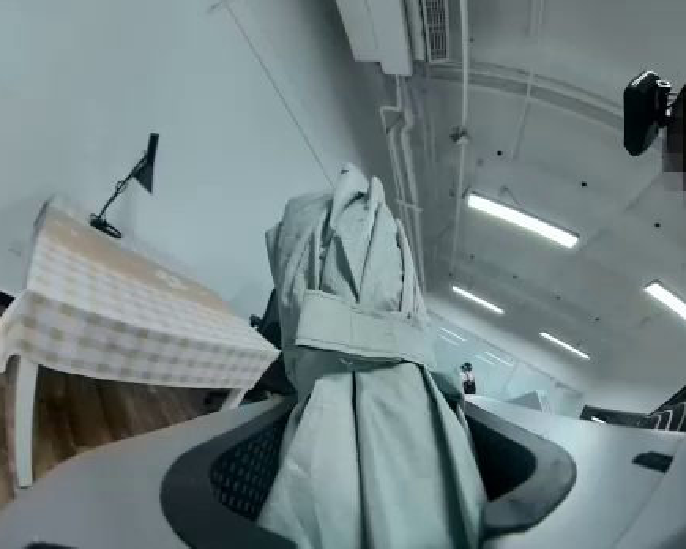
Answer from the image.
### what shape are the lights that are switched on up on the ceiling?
long, thin rectangles

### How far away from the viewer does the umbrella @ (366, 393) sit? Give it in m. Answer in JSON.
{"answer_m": 0.09}

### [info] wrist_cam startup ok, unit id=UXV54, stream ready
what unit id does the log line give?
UXV54

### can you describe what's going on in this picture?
it's a wide, distorted view of a white office-like room, with a bundle of pale grey-green fabric held by a strap filling the middle. on the left there's a table with a checked cloth and a black lamp on it, and on the right there are pale desk surfaces under bright ceiling lights. pipes and a vent run along the top.

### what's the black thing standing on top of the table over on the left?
it's a black desk lamp.

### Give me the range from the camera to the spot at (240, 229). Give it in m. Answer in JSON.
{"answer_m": 1.85}

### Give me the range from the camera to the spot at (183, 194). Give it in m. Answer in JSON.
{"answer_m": 1.39}

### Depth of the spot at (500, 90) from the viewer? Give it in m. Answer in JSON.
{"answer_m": 1.50}

